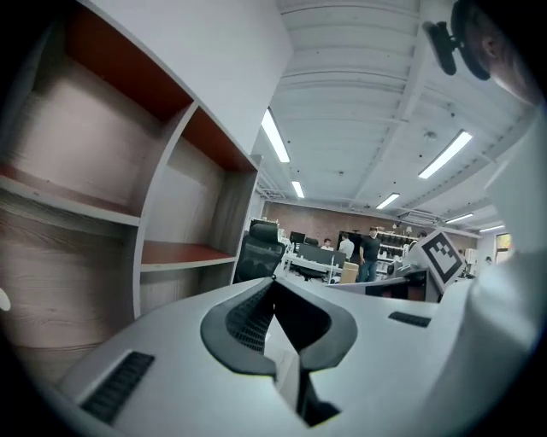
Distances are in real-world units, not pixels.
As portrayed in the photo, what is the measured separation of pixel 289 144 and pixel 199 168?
251.5 cm

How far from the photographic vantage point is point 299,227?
5.014 m

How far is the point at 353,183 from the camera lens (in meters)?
3.131

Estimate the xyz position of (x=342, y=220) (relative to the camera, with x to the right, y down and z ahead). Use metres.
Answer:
(2.662, 0.204, 4.531)

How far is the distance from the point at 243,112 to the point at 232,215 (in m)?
0.427

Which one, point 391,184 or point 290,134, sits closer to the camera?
point 290,134

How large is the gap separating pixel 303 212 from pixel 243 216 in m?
4.929

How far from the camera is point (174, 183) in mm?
270

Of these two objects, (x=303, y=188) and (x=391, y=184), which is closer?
(x=391, y=184)

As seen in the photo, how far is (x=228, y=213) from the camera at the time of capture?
1.269 ft

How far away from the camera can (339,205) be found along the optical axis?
4557 mm

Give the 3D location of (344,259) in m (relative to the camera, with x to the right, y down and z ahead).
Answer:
(1.176, 0.724, 1.861)

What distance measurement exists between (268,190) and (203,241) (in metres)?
4.748

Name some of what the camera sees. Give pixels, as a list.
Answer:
- office [369, 253]

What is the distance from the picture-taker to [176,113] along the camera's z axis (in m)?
0.171

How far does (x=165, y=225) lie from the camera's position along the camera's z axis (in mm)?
263

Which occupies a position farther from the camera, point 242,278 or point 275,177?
point 275,177

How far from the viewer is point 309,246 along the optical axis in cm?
218.0
